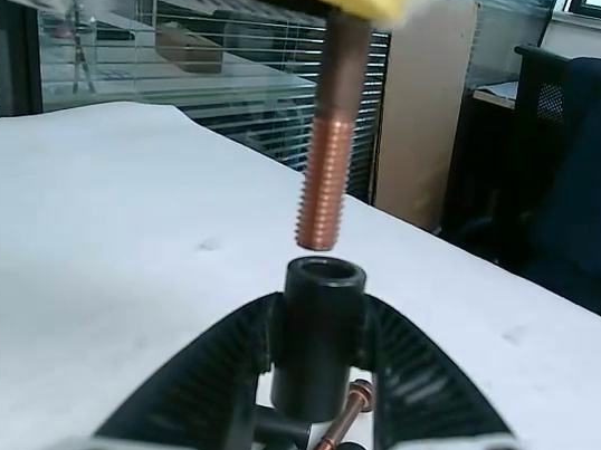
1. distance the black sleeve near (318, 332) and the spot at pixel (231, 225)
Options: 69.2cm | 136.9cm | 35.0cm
35.0cm
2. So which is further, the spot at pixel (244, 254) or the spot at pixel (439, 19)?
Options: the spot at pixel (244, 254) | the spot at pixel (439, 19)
the spot at pixel (439, 19)
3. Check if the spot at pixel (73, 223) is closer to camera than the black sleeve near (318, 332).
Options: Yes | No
No
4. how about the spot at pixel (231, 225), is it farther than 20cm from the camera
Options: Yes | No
Yes
